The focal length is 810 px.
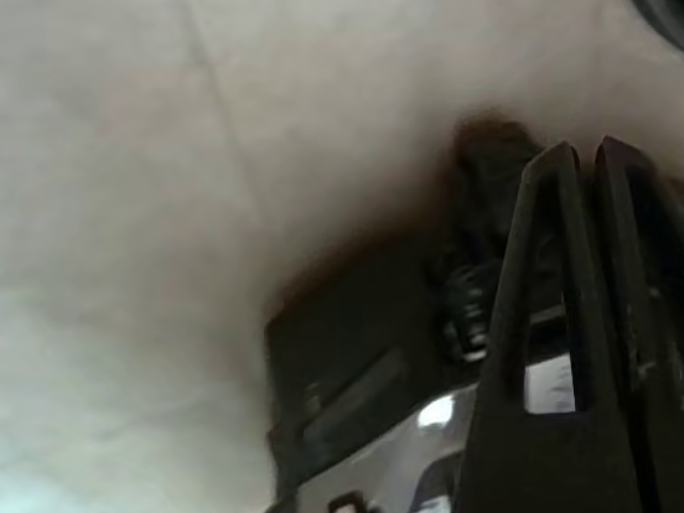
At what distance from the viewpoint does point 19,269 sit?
0.72 m

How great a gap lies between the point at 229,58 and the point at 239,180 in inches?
4.70

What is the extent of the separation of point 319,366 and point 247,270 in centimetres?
16.9

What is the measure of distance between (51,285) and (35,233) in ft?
0.20

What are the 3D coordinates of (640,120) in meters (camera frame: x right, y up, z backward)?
(0.281, 0.128, -0.722)

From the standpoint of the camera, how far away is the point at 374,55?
61.4 centimetres

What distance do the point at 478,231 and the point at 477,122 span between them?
11.4cm

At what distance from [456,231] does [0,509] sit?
624 millimetres

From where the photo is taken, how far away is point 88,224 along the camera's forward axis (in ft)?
2.29

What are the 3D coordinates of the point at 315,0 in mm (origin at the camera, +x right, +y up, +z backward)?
(-18, 180, -571)

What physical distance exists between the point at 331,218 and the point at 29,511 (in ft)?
1.71

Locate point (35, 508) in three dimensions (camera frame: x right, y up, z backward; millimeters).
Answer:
(-327, -276, -1000)

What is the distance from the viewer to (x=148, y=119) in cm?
62.9

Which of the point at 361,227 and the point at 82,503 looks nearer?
the point at 361,227

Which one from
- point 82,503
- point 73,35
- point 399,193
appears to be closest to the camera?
point 73,35

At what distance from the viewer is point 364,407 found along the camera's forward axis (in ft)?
1.84

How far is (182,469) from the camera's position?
100.7 centimetres

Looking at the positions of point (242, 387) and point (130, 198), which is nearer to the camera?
point (130, 198)

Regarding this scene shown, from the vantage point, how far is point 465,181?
2.142 ft

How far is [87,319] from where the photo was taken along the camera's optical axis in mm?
781

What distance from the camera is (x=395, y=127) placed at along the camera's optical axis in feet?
2.21

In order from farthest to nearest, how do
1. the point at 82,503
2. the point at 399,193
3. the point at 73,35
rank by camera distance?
the point at 82,503
the point at 399,193
the point at 73,35

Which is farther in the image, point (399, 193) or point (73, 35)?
point (399, 193)
